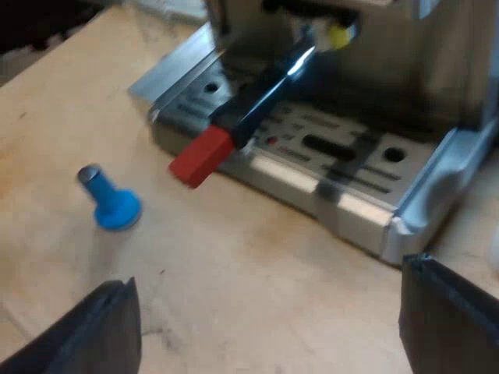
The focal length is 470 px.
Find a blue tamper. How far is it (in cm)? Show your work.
Location: (112, 203)
Endpoints: (98, 165), (126, 229)
Size in pixels = sqrt((126 - 98)^2 + (229 - 165)^2) = 70 px
Actual size ≈ 7.3 cm
Depth = focal length * actual size / size in pixels = 470 * 7.3 / 70 = 49.0 cm
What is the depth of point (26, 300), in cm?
47.3
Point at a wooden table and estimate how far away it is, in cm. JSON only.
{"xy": [234, 272], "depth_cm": 44.1}
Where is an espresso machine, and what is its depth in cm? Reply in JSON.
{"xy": [375, 71], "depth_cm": 44.3}
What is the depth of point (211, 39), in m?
0.602
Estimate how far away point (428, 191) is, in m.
0.387
